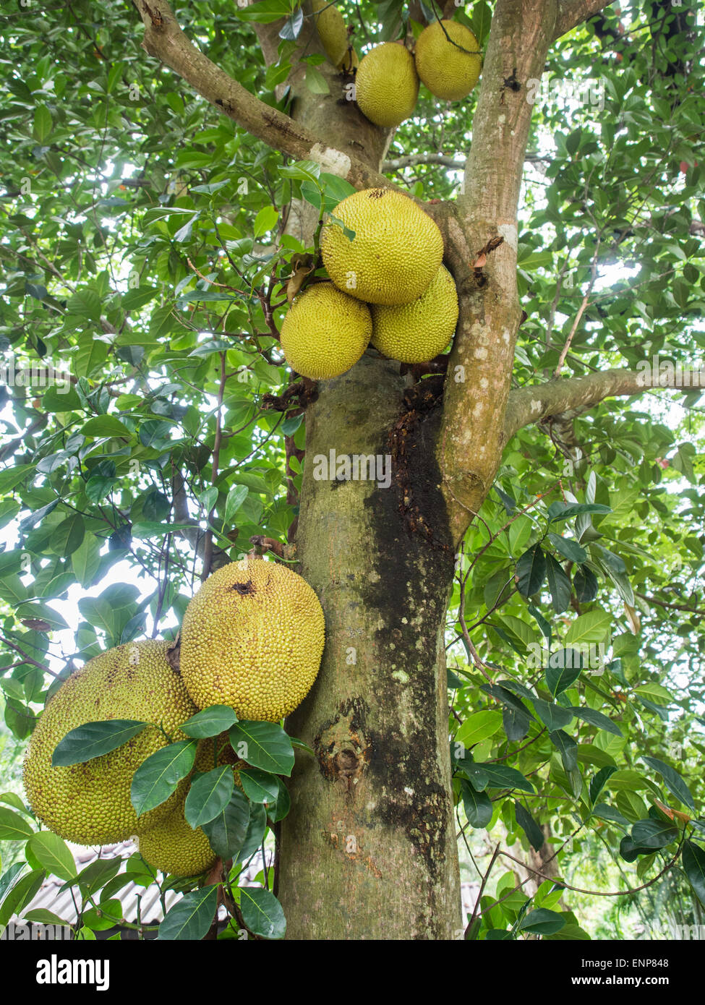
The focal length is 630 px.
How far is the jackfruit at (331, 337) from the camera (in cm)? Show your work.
Edges: (324, 282), (324, 380)
Actual span ≈ 22.1 cm
Apparent span = 380 - 282 = 98 px
Depth = focal length * actual span / apparent span = 630 * 22.1 / 98 = 142.1 cm
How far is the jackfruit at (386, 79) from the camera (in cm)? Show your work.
Edges: (386, 42), (386, 127)
Actual span ≈ 26.9 cm
Apparent span = 127 - 42 = 85 px
Depth = focal length * actual span / apparent span = 630 * 26.9 / 85 = 199.4 cm
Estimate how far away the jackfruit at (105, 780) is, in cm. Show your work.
Edges: (111, 648), (111, 844)
Actual span ≈ 33.4 cm
Apparent span = 844 - 648 = 196 px
Depth = focal length * actual span / apparent span = 630 * 33.4 / 196 = 107.4 cm
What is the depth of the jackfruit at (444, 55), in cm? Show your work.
Edges: (450, 19), (450, 100)
Actual span ≈ 25.9 cm
Apparent span = 100 - 19 = 81 px
Depth = focal length * actual span / apparent span = 630 * 25.9 / 81 = 201.4 cm
